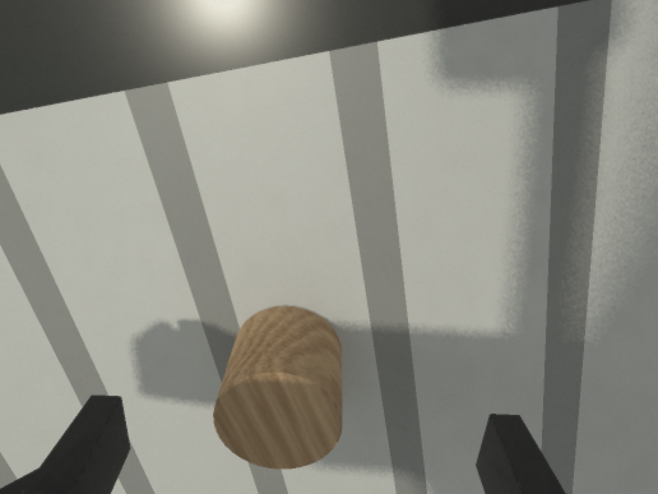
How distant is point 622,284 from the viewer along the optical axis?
0.540ft

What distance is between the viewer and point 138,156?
14.9 cm

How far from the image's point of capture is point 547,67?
137mm

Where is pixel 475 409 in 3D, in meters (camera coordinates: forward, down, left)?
(0.189, 0.061, -0.055)

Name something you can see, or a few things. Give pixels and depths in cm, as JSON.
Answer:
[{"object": "cylinder", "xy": [282, 389], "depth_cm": 14.0}]

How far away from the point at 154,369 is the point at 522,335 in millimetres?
134

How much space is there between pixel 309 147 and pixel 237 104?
24 millimetres

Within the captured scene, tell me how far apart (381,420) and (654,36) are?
14.9 centimetres

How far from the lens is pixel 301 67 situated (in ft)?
0.452

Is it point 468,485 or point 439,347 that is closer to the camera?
point 439,347

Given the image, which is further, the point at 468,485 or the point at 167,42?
the point at 468,485

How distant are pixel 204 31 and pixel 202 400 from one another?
131 mm

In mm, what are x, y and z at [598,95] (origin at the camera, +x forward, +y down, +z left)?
(140, -41, -73)

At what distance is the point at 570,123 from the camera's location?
14.3 cm

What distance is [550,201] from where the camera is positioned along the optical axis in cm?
15.3

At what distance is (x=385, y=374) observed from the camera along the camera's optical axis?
182 mm

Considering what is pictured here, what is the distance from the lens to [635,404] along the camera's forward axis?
186 millimetres

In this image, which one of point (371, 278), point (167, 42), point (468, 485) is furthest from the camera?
point (468, 485)
